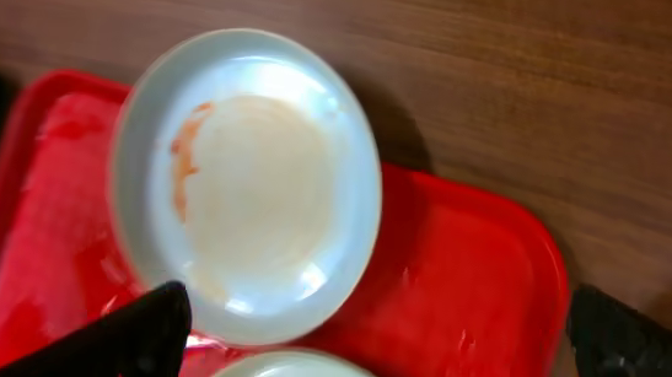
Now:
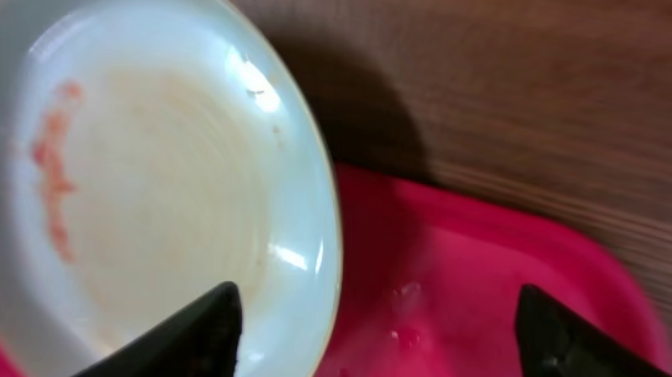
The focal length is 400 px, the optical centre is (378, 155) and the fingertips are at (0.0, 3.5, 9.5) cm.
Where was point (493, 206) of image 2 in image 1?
[470, 189]
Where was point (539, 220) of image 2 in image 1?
[496, 197]
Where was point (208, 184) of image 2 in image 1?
[292, 170]
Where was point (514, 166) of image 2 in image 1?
[483, 167]
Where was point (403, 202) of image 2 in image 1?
[416, 185]
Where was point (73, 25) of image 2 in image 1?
[215, 69]
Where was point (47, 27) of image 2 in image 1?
[199, 70]
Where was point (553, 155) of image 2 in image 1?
[506, 161]
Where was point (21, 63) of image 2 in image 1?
[174, 92]
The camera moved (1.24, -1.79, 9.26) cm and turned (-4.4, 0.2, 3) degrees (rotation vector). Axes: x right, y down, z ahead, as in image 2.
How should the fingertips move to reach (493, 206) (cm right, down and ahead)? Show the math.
Match in image 1: (470, 189)
Lens distortion: small
Corrected for the turn = (470, 189) rotated by (4.4, -0.2, -3) degrees = (469, 153)
Parallax in y = 153 - 206 = -53 px
Pixels from centre = 153 - 155 = -2 px
Depth = (focal length * move down - pixels from centre * move ahead) / parallax = (400 * (-1.79) - (-2) * 9.26) / (-53) = (-716 - (-18.52)) / (-53) = -697.48 / (-53) = 13.2 cm
Right of the camera = (x - centre x) * depth / focal length = (493 - 378) * 13.2 / 400 = 3.8 cm
Down from the camera = (y - centre y) * depth / focal length = (206 - 155) * 13.2 / 400 = 1.7 cm
From the fingertips = (right, down, depth) - fingertips = (3.8, 1.7, 13.2) - (0.0, 3.5, 9.5) = (3.8, -1.8, 3.7) cm
Between the fingers? no
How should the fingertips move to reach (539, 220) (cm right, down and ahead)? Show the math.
Match in image 1: (496, 197)
Lens distortion: small
Corrected for the turn = (496, 197) rotated by (4.4, -0.2, -3) degrees = (495, 160)
Parallax in y = 160 - 220 = -60 px
Pixels from centre = 160 - 155 = 5 px
Depth = (focal length * move down - pixels from centre * move ahead) / parallax = (400 * (-1.79) - 5 * 9.26) / (-60) = (-716 - 46.3) / (-60) = -762.3 / (-60) = 12.7 cm
Right of the camera = (x - centre x) * depth / focal length = (539 - 378) * 12.7 / 400 = 5.1 cm
Down from the camera = (y - centre y) * depth / focal length = (220 - 155) * 12.7 / 400 = 2.1 cm
From the fingertips = (right, down, depth) - fingertips = (5.1, 2.1, 12.7) - (0.0, 3.5, 9.5) = (5.1, -1.4, 3.2) cm
Between the fingers? no
